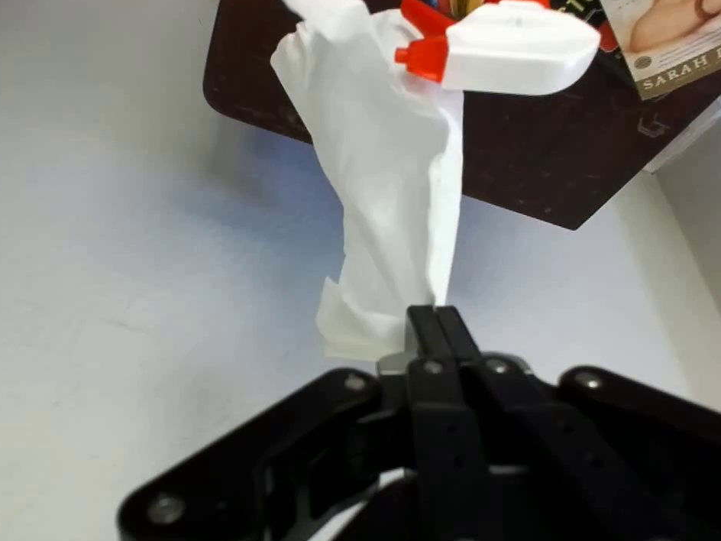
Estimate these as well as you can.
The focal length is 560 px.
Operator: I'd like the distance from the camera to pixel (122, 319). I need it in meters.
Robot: 0.67m.
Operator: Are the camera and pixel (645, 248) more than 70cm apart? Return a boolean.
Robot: True
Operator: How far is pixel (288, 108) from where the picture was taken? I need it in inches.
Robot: 23in.
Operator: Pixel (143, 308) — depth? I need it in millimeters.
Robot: 691mm.
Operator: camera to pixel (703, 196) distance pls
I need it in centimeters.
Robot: 143cm.
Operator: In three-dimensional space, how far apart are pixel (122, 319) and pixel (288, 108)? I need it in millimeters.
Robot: 326mm.
